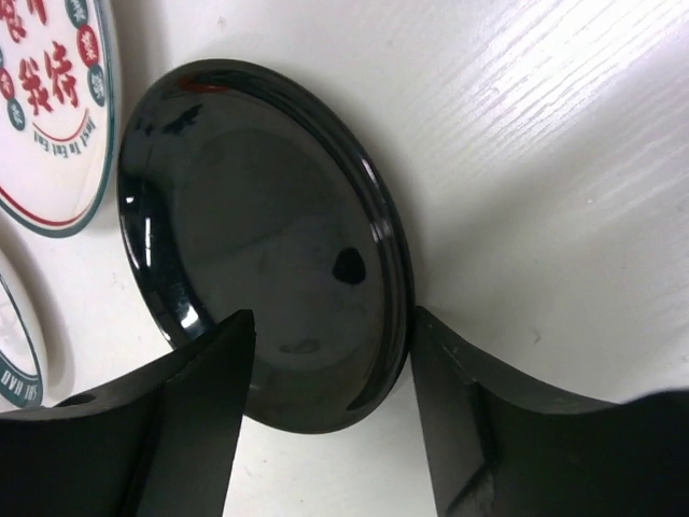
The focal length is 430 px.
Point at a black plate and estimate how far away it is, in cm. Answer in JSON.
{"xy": [256, 207], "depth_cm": 15.9}
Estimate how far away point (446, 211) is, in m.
0.13
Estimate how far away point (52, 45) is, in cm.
20.3
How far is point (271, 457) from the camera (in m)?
0.23
